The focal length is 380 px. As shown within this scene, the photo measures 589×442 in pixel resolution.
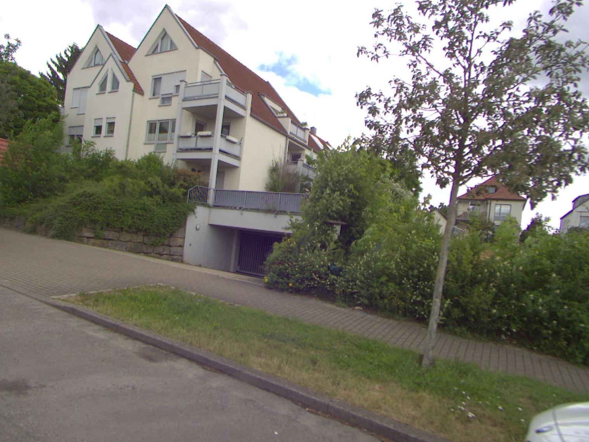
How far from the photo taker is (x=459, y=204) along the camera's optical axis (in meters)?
4.57

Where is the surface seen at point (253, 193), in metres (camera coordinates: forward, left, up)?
(18.14, 1.99, 1.24)

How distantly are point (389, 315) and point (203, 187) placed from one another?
14317 mm

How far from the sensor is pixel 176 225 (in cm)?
1707

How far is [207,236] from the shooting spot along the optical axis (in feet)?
62.5

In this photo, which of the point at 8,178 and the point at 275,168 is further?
the point at 275,168

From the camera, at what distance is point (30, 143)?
1679cm

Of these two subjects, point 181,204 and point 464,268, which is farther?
point 181,204

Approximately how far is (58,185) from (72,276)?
37.6 feet

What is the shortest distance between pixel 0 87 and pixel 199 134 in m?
9.46

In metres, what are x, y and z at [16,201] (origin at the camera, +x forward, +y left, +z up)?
(15.69, 11.85, 0.79)

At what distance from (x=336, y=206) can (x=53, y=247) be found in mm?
8983

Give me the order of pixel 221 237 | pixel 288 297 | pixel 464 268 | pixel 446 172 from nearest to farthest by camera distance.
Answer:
pixel 446 172, pixel 464 268, pixel 288 297, pixel 221 237

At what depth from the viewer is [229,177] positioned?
21.6 m

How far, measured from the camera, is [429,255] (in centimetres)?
723

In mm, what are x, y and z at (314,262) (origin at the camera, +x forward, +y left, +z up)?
(8656, -450, -898)

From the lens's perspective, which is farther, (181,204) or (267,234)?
(267,234)

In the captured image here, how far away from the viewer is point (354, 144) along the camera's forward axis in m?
5.43

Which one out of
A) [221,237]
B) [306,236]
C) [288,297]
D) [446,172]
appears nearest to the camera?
[446,172]

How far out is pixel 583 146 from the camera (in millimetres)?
3125

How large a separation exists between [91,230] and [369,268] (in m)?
11.3

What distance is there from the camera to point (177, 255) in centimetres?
1731

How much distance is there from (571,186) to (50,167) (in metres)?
19.2
